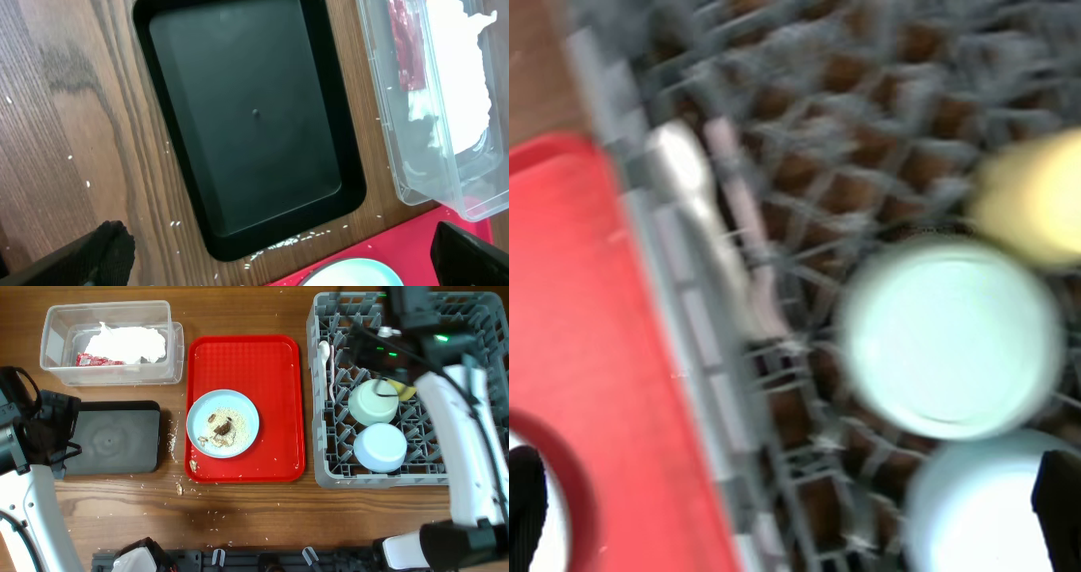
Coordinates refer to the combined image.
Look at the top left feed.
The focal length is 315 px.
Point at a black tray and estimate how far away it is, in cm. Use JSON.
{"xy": [253, 106], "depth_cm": 35.0}
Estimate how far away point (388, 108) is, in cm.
40.1
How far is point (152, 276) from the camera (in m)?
0.332
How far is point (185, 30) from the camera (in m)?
0.323
